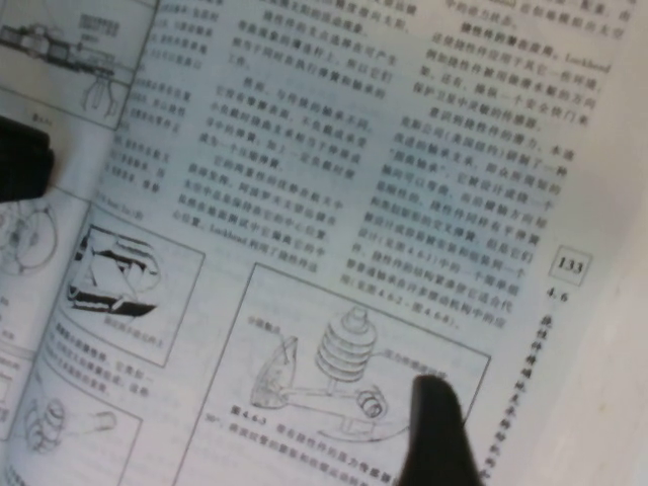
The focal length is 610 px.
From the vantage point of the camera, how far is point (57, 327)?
0.209 metres

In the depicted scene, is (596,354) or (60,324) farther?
(60,324)

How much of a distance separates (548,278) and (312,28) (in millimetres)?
96

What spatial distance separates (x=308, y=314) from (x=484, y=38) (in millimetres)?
91

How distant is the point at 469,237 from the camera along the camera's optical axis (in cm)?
16.8

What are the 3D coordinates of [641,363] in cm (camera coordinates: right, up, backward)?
(8.4, -2.8, -16.3)

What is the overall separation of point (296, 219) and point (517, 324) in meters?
0.069

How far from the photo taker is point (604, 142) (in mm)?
160

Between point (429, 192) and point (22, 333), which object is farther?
point (22, 333)

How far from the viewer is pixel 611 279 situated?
0.528ft

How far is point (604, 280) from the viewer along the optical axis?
0.161 metres

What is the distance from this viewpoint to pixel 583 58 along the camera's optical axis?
0.161 m

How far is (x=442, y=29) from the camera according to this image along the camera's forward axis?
0.558ft

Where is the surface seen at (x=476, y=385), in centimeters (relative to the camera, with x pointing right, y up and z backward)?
(4.2, -3.5, -16.8)

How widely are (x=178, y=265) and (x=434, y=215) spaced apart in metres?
0.080

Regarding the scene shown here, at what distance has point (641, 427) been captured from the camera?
16.3 centimetres

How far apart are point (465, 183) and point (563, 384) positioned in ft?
0.195

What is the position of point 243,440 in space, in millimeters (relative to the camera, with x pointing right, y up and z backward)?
(-24, -56, -187)

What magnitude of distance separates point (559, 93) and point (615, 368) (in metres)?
0.074

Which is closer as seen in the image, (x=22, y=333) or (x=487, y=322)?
(x=487, y=322)

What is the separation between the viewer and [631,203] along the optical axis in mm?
159
